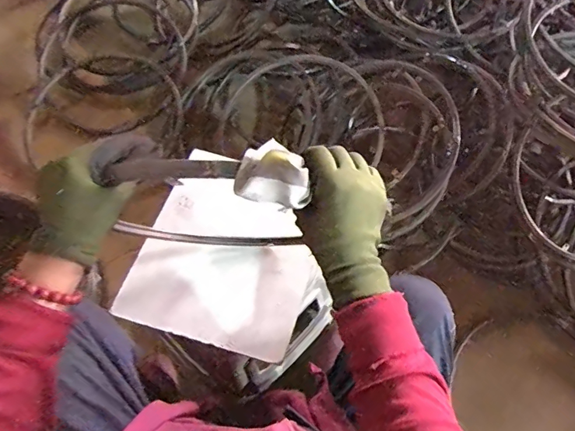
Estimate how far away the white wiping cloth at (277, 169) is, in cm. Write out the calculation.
Edges: (234, 181), (309, 181)
Real size: about 6.6 cm
Size in pixels = 309 - 234 = 75 px
Focal length: about 440 px
Distance from the camera = focal length * real size / size in pixels = 440 * 6.6 / 75 = 38.7 cm
